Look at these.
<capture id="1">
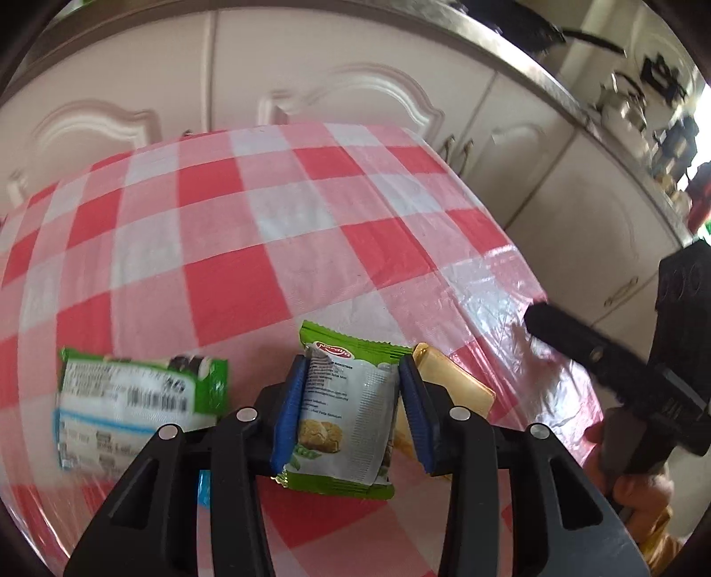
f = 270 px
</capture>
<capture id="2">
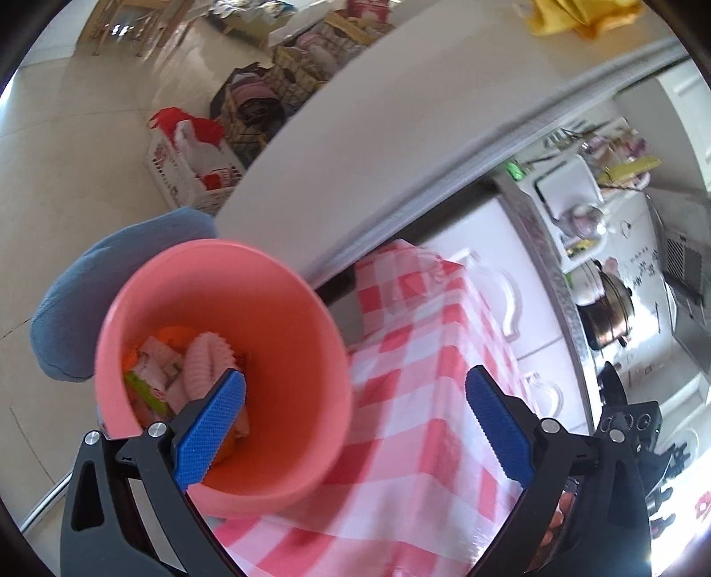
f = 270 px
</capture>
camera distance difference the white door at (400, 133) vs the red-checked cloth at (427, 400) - 2 in
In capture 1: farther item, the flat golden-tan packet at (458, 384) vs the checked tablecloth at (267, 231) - the checked tablecloth
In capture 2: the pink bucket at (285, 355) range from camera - 12 in
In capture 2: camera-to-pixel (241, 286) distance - 10 in
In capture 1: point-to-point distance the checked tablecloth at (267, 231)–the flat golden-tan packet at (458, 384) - 6 in
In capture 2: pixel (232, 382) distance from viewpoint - 4 in
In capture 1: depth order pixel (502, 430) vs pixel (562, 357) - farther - pixel (562, 357)
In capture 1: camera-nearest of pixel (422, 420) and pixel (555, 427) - pixel (422, 420)
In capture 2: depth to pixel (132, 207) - 24 in
